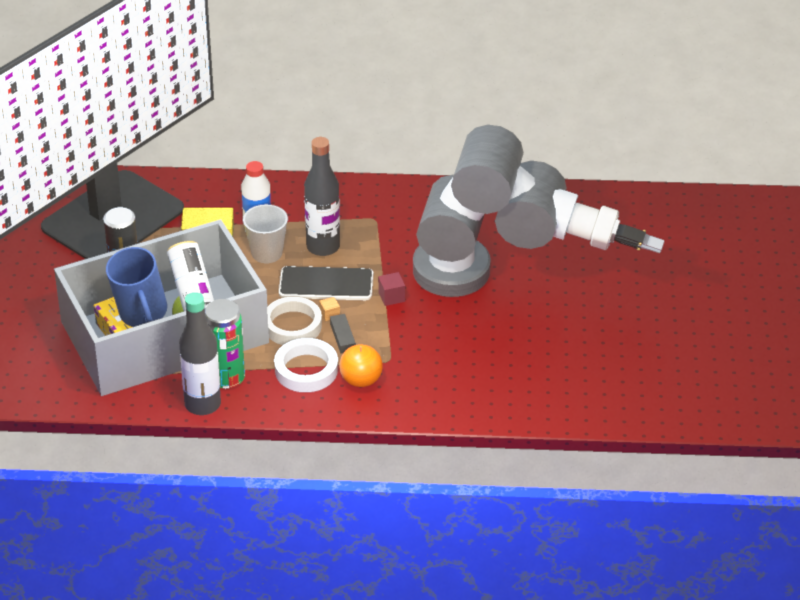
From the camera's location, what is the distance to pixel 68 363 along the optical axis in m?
3.839

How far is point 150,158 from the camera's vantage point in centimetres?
558.1

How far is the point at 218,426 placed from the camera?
373.1 centimetres

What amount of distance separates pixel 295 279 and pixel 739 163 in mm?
1903

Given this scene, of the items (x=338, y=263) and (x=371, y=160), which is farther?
(x=371, y=160)

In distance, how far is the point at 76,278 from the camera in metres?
3.857

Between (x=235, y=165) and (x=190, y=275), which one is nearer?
(x=190, y=275)

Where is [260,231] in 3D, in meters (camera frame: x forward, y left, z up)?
(4.046, 0.246, 0.121)

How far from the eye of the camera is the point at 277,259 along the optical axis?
4031mm

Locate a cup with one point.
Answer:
(265,232)

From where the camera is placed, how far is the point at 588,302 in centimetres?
395.4

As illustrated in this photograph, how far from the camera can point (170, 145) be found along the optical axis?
561.9 centimetres

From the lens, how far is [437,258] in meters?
3.921

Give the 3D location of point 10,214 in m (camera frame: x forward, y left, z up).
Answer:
(3.881, 0.658, 0.144)

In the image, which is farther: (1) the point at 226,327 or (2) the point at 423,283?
(2) the point at 423,283

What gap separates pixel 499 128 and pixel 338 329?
17.04 inches

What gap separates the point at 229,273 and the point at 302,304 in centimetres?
14.1

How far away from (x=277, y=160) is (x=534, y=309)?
1755 millimetres
